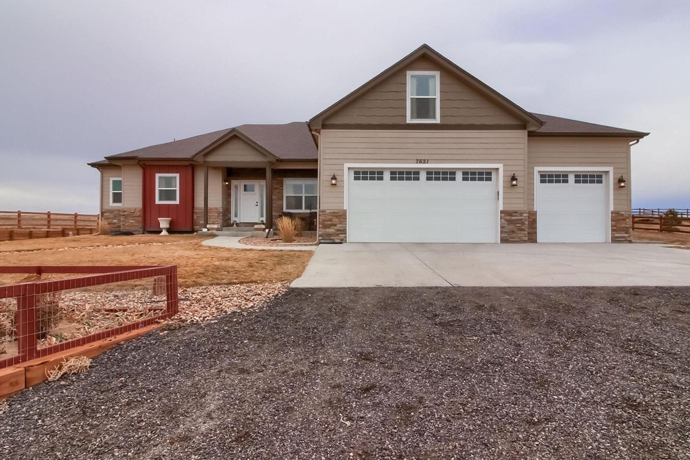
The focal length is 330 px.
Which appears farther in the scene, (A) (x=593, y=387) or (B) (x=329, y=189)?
(B) (x=329, y=189)

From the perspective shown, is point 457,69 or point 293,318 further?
point 457,69

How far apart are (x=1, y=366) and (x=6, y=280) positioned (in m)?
5.50

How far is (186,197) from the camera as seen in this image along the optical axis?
50.1ft

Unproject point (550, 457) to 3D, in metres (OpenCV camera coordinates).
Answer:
(1.10, 1.22, 1.77)

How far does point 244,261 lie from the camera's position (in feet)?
25.4

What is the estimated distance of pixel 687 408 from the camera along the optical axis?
2.17m

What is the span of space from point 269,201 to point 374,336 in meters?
11.5

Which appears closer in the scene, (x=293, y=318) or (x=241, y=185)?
(x=293, y=318)

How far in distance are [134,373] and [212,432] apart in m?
1.23

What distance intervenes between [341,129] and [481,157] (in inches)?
187

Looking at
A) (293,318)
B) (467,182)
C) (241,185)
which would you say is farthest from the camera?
(241,185)

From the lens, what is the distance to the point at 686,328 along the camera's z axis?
142 inches

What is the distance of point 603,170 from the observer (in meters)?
11.7

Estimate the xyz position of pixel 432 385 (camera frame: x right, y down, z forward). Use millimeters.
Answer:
(667, 1181, 2516)

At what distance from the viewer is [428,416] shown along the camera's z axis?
2.14 m

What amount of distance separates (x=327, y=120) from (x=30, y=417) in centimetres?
1023

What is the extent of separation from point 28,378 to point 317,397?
2238 millimetres

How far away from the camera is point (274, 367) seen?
287cm

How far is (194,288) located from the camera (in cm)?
559

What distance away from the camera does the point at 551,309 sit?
4282 mm

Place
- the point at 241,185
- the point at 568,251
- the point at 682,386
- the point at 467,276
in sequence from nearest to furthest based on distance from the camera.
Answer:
the point at 682,386
the point at 467,276
the point at 568,251
the point at 241,185

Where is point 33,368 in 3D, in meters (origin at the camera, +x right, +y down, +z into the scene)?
(-2.43, 1.07, 2.59)
